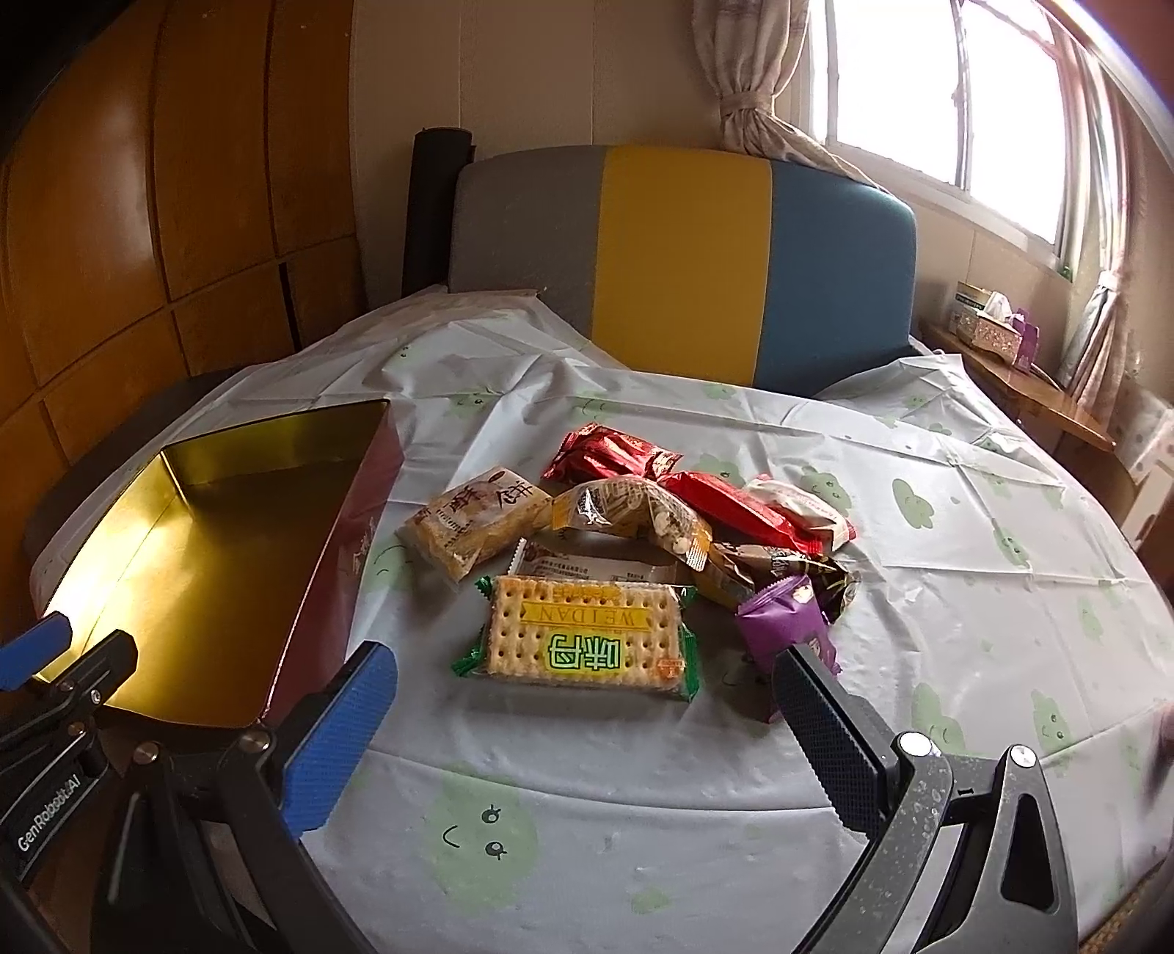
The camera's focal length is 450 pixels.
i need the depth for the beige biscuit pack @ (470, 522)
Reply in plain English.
It's roughly 26.0 centimeters from the lens.

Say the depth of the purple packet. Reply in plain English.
About 18.6 centimeters from the camera.

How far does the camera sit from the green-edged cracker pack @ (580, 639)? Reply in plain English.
19.7 centimeters from the camera.

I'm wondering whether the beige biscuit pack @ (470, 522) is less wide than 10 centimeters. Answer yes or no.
yes

